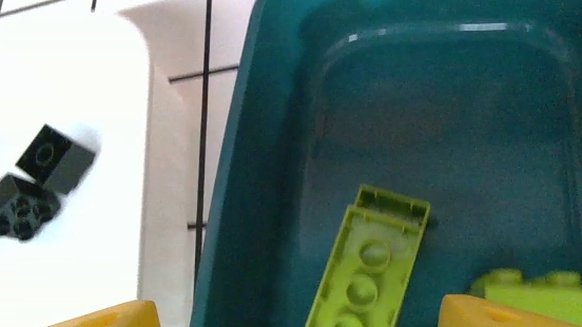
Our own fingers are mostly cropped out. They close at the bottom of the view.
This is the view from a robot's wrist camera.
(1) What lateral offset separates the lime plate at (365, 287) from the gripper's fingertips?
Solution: right: 0.029 m
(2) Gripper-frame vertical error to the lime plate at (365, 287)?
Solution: down: 0.045 m
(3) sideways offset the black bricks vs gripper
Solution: left: 0.155 m
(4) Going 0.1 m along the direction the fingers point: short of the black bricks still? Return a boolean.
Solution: true
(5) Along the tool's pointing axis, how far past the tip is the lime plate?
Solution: 0.059 m
